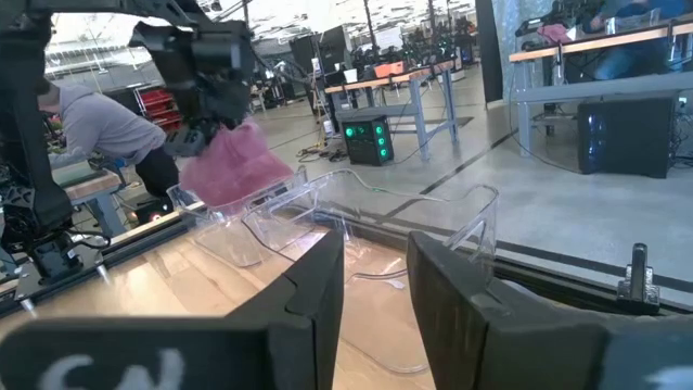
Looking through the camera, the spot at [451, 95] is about 3.65 m away.
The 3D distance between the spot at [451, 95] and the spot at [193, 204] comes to 3.49 m.
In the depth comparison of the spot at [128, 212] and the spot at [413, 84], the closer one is the spot at [128, 212].
